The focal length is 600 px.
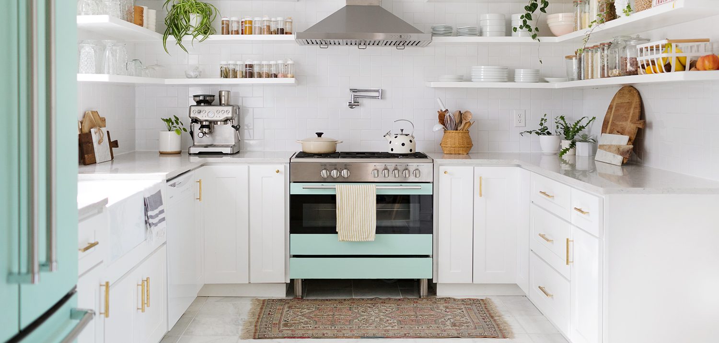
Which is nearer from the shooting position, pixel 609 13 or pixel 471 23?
pixel 609 13

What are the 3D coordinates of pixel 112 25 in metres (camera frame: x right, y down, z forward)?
(-1.34, -0.79, 3.25)

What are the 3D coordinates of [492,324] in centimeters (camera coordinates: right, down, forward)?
(76, 87, 340)

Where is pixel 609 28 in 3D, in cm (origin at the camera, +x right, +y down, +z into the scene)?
(135, -78, 324)

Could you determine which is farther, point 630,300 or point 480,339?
point 480,339

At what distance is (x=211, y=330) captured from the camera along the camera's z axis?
10.8 ft

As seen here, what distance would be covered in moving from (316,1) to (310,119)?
0.85 meters

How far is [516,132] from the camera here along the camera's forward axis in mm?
4418

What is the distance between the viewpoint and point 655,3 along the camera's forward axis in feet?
9.03

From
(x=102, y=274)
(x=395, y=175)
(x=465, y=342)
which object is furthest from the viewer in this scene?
(x=395, y=175)

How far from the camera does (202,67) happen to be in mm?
4320

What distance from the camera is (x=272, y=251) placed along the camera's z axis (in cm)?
379

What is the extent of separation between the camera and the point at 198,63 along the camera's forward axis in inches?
170

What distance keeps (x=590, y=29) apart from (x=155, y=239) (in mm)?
2683

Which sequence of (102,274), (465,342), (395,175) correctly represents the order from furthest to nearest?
(395,175), (465,342), (102,274)

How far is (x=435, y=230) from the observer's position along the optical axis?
379cm

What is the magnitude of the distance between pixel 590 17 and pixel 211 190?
2.54 meters

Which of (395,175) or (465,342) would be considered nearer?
(465,342)

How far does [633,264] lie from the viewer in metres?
2.50

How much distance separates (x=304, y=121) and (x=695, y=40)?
2.54m

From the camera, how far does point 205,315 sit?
3537 millimetres

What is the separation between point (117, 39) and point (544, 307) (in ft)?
10.4

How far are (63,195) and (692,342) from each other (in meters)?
2.45
